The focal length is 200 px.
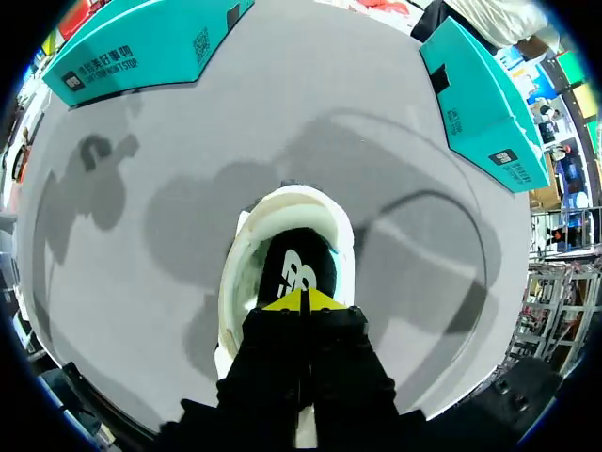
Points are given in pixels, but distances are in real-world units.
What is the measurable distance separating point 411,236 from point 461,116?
22.8cm

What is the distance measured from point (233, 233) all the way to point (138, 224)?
0.382 feet

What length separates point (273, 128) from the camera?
20.4 cm

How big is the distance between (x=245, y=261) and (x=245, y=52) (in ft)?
0.951

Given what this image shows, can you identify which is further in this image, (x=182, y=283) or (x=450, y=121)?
(x=450, y=121)

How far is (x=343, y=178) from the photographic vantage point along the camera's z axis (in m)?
0.214

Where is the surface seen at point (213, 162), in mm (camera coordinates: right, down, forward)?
(-97, -57, 188)

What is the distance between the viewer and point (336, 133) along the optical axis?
0.218m

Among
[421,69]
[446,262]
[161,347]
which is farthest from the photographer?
[421,69]

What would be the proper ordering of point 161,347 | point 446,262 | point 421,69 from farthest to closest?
point 421,69 → point 446,262 → point 161,347

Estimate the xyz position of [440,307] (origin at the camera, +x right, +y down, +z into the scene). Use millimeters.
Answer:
(206, 138, 229)

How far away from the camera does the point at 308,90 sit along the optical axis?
0.218 meters

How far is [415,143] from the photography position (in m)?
0.243

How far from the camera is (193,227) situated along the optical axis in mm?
178

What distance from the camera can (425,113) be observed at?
25.8cm

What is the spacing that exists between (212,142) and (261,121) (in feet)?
0.198

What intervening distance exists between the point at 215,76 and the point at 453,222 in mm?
401

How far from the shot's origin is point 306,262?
0.123m

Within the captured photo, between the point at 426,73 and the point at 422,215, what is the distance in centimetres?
31.9

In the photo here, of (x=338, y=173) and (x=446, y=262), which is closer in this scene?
(x=338, y=173)

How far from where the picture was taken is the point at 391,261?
0.711 ft

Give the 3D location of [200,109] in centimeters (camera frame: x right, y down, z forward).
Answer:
(-12.5, -12.8, 19.0)

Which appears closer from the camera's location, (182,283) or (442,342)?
(182,283)
